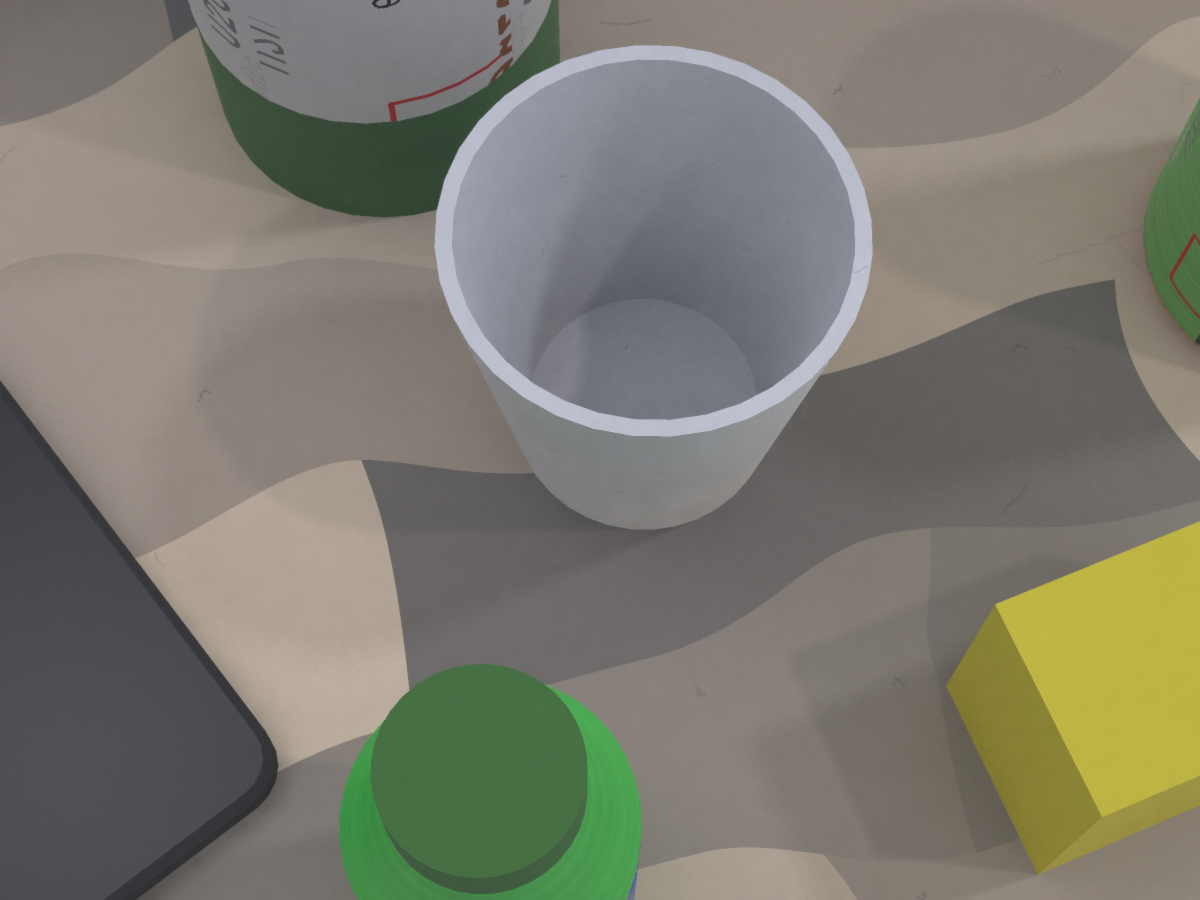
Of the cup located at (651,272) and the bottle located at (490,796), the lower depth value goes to the bottle.
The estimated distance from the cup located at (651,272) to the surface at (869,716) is 10.1 cm.
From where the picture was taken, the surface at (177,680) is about 40.9 cm away.
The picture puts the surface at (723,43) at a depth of 47.1 cm.
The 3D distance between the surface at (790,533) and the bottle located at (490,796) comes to 15.3 cm.
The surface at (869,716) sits 41.5 cm from the camera.
